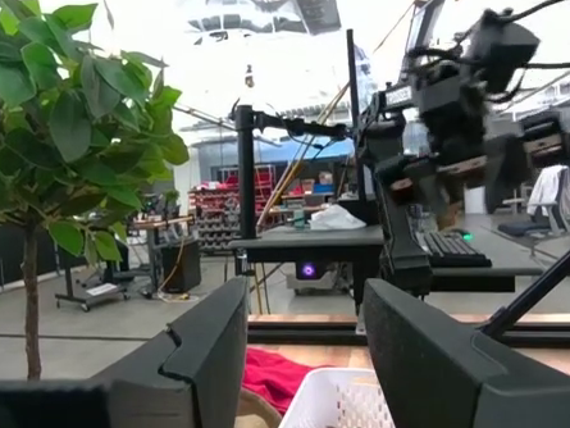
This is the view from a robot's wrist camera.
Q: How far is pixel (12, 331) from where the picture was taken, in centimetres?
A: 304.8 cm.
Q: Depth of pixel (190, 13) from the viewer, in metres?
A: 3.799 m.
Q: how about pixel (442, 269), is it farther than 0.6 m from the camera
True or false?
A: True.
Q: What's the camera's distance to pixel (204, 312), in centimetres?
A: 8.2 cm.
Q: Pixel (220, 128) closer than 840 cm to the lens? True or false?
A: True.
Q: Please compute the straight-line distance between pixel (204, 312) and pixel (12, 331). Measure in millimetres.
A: 3723 mm.
